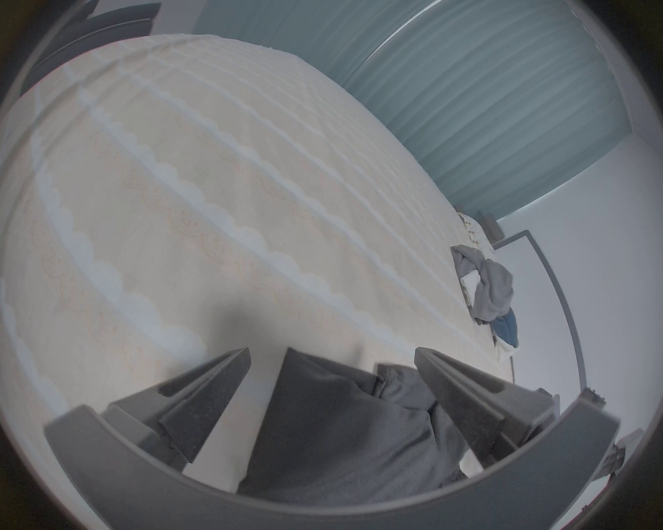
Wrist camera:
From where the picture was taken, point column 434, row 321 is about 23.5 cm away.
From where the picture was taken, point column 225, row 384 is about 6.3 cm away.
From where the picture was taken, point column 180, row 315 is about 7.5 cm away.
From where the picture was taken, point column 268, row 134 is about 17.4 cm away.
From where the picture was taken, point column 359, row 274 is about 17.1 cm away.
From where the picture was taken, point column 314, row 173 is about 19.3 cm away.
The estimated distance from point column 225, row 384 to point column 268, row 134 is 23.6 cm.
